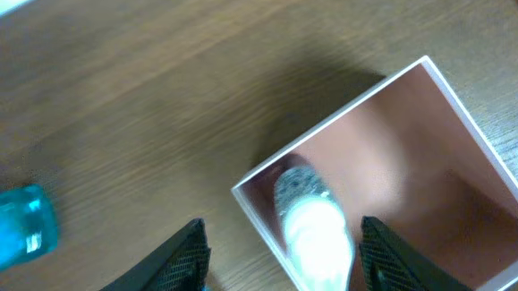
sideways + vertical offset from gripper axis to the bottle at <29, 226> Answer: 262 millimeters left and 145 millimeters down
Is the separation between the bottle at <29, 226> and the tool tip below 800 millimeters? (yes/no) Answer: Yes
